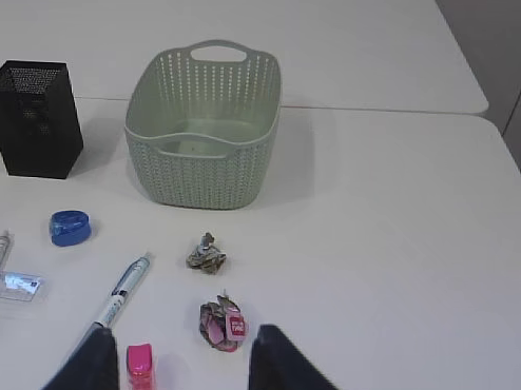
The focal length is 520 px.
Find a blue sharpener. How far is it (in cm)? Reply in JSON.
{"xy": [70, 226], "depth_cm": 51.0}
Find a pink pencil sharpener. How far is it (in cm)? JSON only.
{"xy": [139, 355], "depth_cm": 37.7}
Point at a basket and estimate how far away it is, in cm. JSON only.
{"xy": [200, 123], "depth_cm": 67.6}
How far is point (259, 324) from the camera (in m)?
0.440
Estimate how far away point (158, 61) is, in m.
0.621
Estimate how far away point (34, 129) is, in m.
0.562
